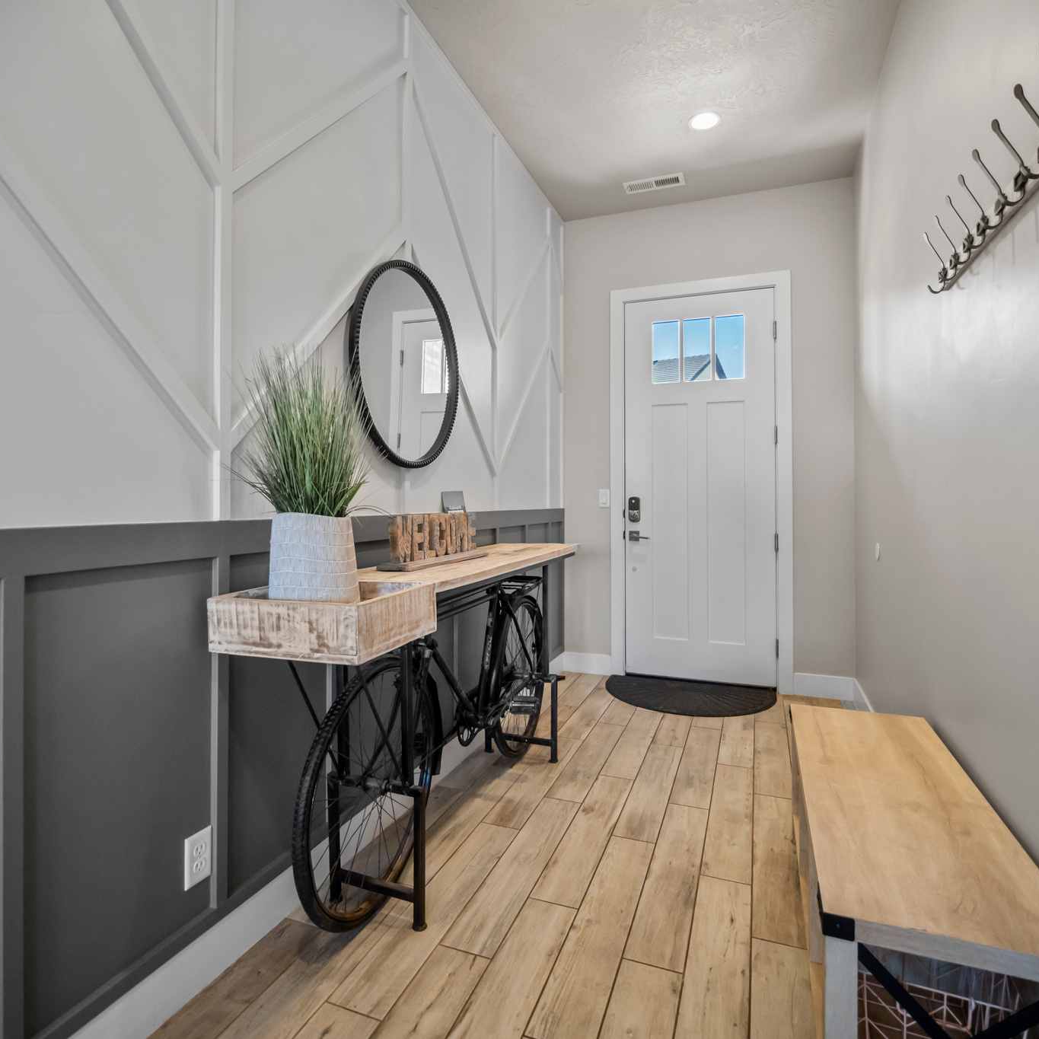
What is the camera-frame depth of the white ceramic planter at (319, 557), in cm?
136.2
